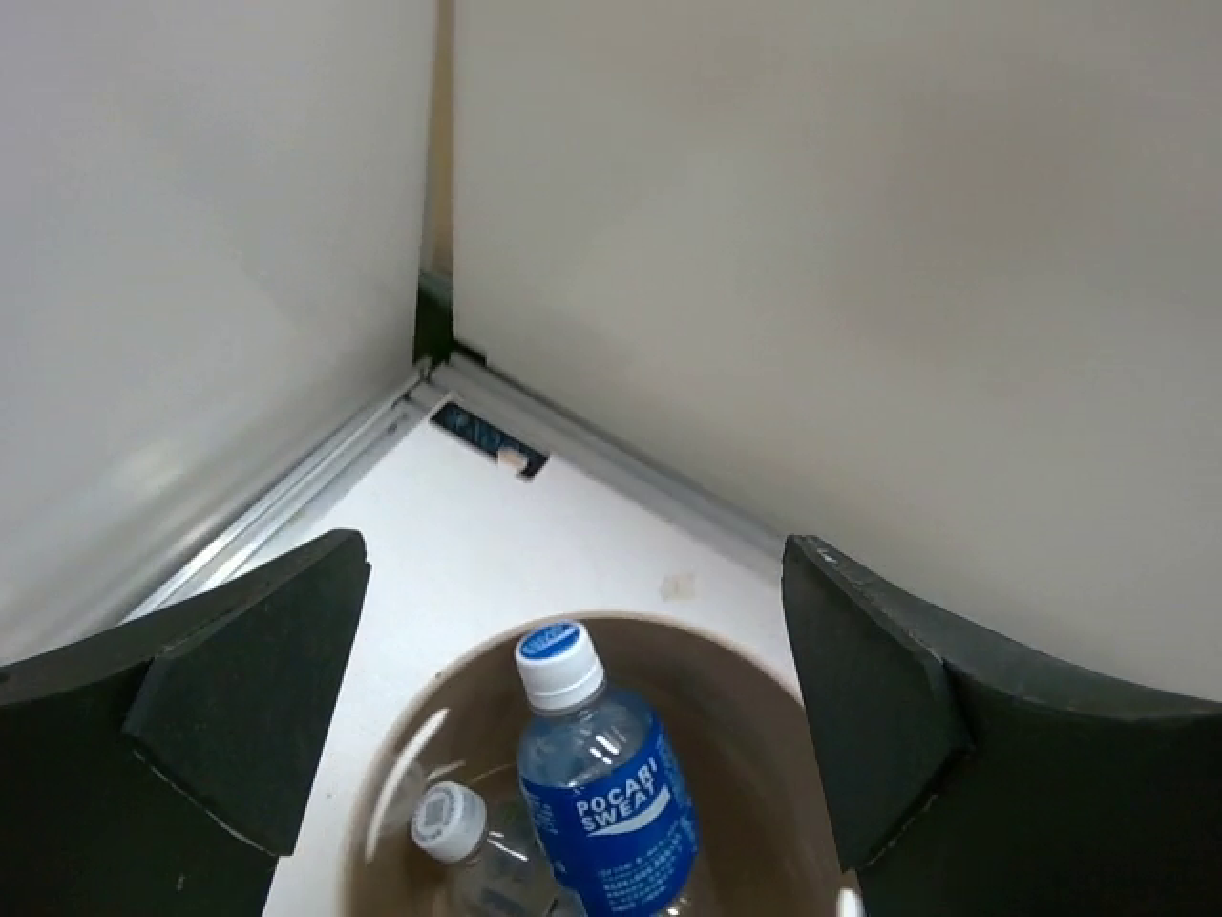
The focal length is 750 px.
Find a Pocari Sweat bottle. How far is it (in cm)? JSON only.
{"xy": [600, 778], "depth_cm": 27.7}
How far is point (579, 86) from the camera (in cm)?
47.7
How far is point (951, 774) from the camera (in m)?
0.077
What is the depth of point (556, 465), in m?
0.658
